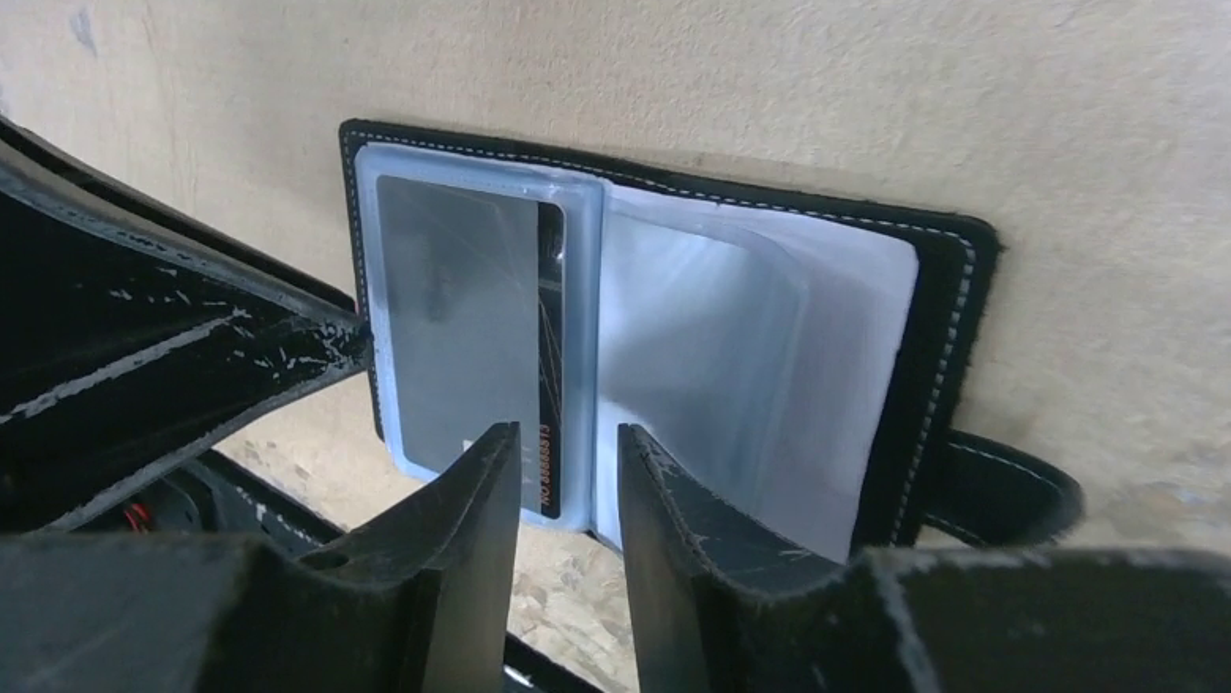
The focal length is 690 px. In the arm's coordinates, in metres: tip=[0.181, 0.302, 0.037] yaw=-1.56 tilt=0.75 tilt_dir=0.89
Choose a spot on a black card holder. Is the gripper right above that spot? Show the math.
Black card holder: at (949, 480)
Spot straight below the gripper: (617, 408)
Error right in the picture ≈ 0.070 m
Error up in the picture ≈ 0.003 m
Picture right, in the arm's axes = (cos(yaw), sin(yaw)) = (cos(-1.56), sin(-1.56)) = (0.011, -1.000)
Picture up, in the arm's axes = (-sin(yaw), cos(yaw)) = (1.000, 0.011)
Move = error right × picture right + error up × picture up = 0.070 × (0.011, -1.000) + 0.003 × (1.000, 0.011) = (0.004, -0.070) m
Goal = tip + move = (0.181, 0.302) + (0.004, -0.070) = (0.185, 0.232) m
Distance to move = √(0.004² + (-0.070)²) = 0.070 m
Lined up (within 0.02 m)? 0.070 ≥ 0.02, so no
